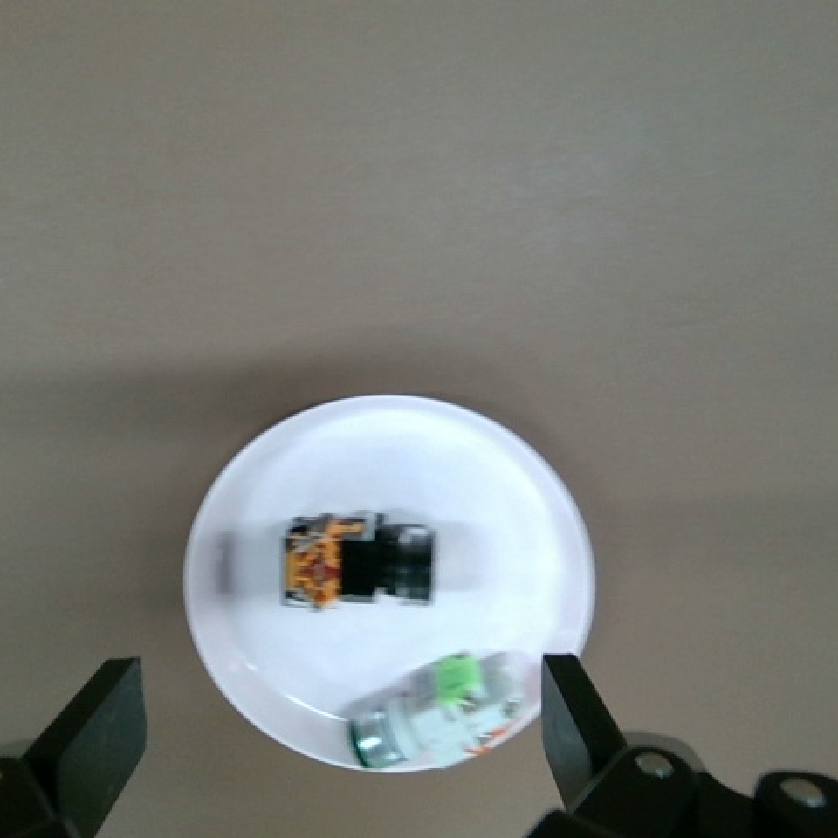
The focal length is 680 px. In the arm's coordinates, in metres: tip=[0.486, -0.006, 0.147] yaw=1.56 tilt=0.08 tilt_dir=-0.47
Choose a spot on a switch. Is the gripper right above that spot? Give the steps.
Switch: at (357, 561)
Spot straight below the gripper: (370, 493)
Offset right in the image ≈ -0.006 m
Offset up in the image ≈ -0.022 m
Image right, in the arm's axes = (cos(yaw), sin(yaw)) = (cos(1.56), sin(1.56)) = (0.011, 1.000)
Image up, in the arm's axes = (-sin(yaw), cos(yaw)) = (-1.000, 0.011)
Move = offset right * image right + offset up * image up = -0.006 * (0.011, 1.000) + (-0.022) * (-1.000, 0.011) = (0.022, -0.006) m
Target = tip + move = (0.486, -0.006) + (0.022, -0.006) = (0.508, -0.012) m
Distance to move = sqrt(0.022^2 + (-0.006)^2) = 0.023 m
Lined up (within 0.02 m)? 0.023 >= 0.02, so no
